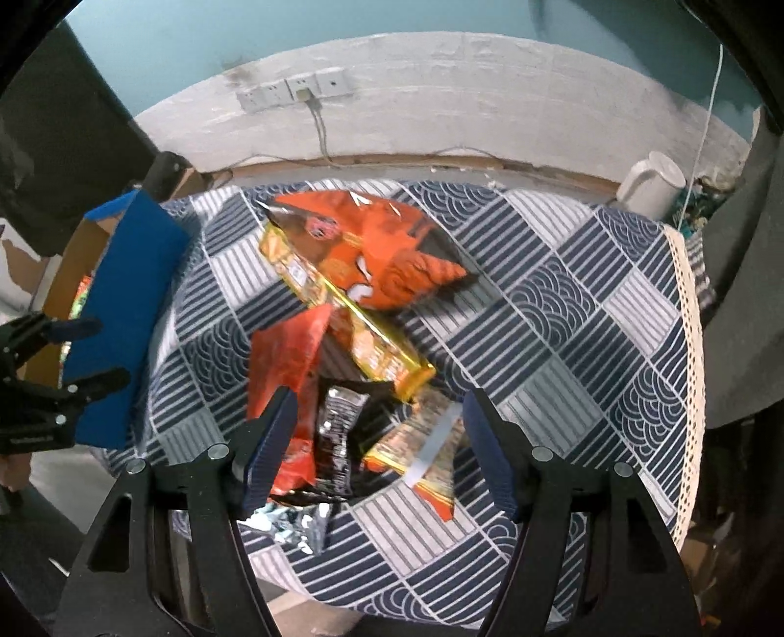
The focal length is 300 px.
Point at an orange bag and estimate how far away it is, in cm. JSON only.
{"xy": [363, 242], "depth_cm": 20.4}
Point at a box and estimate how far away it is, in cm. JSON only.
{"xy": [129, 244], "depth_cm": 25.3}
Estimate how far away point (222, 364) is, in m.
0.27
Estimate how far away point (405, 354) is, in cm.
21.8
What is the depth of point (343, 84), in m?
0.59
